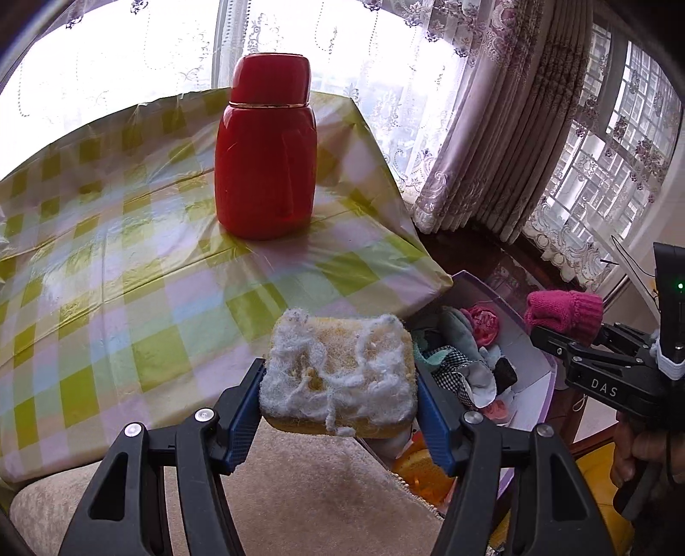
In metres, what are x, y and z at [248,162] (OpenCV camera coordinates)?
(-0.094, -0.141, 0.242)

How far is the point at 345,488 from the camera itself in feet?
0.427

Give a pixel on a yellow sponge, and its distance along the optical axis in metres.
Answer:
(338, 372), 0.097 metres

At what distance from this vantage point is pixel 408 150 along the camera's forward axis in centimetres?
108.3

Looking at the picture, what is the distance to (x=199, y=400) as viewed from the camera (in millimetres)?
187

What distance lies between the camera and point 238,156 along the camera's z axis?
9.40 inches

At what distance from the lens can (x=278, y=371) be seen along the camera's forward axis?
0.316ft

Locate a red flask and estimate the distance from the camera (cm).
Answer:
(266, 150), 23.6 cm

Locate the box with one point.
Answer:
(527,342)

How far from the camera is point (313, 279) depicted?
0.963 ft

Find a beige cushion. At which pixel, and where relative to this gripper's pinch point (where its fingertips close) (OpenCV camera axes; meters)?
[300, 492], offset (-0.021, 0.081, -0.008)

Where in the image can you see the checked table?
(107,265)

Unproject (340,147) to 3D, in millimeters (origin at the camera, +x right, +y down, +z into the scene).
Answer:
(5, -243, 385)

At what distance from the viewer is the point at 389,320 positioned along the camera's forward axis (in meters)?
0.113

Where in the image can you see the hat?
(565, 314)

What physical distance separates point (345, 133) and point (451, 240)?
143.8 cm

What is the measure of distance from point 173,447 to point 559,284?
2.183m

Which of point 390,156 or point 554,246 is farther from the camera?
point 554,246

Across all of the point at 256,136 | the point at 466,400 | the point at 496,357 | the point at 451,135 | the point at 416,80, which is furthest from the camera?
the point at 451,135

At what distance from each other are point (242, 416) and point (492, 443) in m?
0.081

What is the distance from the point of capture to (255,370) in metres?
0.103

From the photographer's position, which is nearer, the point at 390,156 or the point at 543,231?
the point at 390,156

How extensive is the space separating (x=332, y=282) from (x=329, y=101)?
1.119 ft
